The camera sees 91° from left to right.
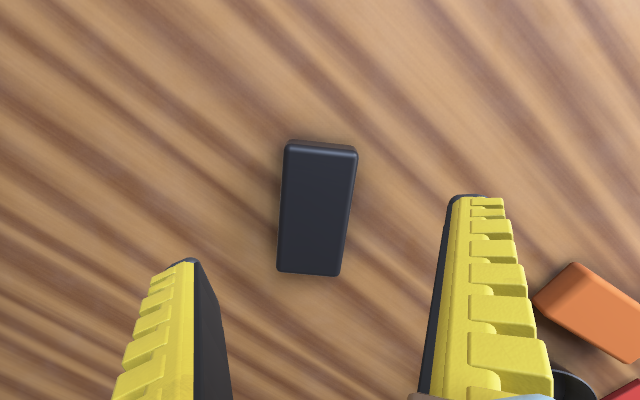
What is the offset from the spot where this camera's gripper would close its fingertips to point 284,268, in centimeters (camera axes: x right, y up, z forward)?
(-3.4, -3.7, 14.3)

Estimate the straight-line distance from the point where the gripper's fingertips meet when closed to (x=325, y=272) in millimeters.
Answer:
150

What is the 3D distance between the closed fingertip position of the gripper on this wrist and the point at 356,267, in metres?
0.184

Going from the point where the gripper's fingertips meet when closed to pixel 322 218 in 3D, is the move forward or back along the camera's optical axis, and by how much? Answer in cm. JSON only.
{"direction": "forward", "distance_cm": 12.3}

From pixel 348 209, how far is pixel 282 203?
0.055 metres

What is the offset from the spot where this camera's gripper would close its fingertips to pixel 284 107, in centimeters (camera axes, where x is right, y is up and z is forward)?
(-3.1, 10.0, 11.6)

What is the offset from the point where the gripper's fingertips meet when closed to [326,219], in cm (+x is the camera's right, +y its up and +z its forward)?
(0.3, 0.8, 12.4)

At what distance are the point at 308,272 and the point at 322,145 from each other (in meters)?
0.115

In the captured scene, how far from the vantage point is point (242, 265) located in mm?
313

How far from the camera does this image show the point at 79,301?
329 mm

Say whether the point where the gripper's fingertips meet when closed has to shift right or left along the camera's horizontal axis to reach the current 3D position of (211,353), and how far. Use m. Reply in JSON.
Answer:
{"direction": "left", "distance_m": 0.034}

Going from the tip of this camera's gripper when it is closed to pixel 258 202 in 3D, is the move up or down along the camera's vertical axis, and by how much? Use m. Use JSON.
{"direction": "up", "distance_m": 0.022}

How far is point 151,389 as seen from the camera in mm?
74

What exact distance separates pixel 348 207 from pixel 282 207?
0.055 m

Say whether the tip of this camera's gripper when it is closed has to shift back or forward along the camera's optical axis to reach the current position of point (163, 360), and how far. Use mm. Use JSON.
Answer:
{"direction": "back", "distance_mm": 57}

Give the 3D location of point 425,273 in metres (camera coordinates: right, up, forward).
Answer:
(0.107, -0.075, 0.317)

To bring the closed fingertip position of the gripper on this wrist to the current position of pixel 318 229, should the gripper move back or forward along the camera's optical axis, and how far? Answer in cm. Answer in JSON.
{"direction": "forward", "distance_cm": 12.7}

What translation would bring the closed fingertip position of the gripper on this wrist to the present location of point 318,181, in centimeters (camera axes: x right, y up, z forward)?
(-0.3, 3.9, 11.1)

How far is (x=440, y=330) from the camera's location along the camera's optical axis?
0.069 metres

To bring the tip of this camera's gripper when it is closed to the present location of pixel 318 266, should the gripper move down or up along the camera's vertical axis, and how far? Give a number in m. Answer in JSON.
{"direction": "down", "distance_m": 0.035}
